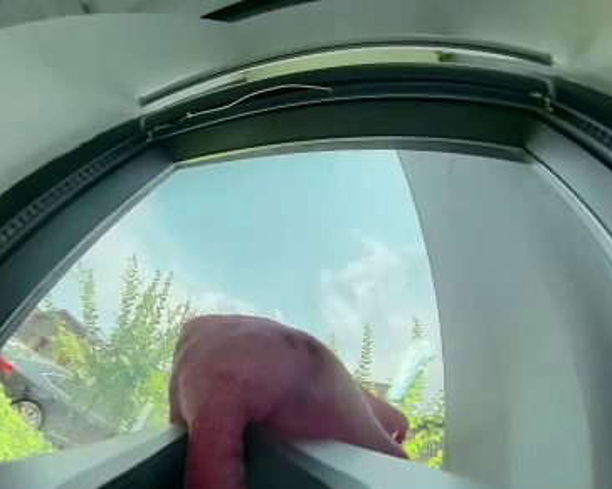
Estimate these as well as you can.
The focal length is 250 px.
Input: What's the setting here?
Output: It's a window-like opening looking out on a bright outdoor area with greenery.
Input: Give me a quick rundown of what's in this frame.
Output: The view is through a dark-framed window-like opening, heavily curved by the wide lens. A pinkish-brown rounded shape, possibly a hand or something soft, sits over the lower edge in the middle. Beyond it are leafy plants, a dark car at the left and a blue sky with some cloud.
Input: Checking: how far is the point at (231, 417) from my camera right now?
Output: 78 millimeters
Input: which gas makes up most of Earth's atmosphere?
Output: Nitrogen
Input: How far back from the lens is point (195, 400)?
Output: 79 millimeters
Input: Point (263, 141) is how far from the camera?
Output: 454 millimeters
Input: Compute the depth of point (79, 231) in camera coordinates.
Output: 279 millimeters
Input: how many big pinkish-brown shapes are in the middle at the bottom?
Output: There is just one.
